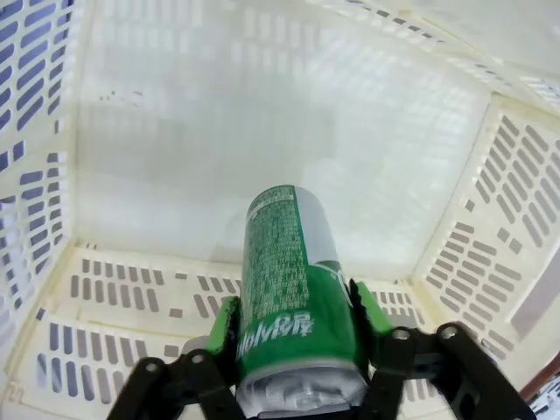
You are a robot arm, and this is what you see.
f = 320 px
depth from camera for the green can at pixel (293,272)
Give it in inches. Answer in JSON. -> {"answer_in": 5.2}
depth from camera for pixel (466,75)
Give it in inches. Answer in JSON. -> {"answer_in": 9.3}
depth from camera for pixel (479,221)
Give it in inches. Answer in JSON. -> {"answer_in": 10.4}
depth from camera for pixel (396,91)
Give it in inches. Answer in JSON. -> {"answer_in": 9.4}
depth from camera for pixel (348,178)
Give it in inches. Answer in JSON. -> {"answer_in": 10.7}
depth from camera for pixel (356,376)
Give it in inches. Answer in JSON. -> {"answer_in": 3.8}
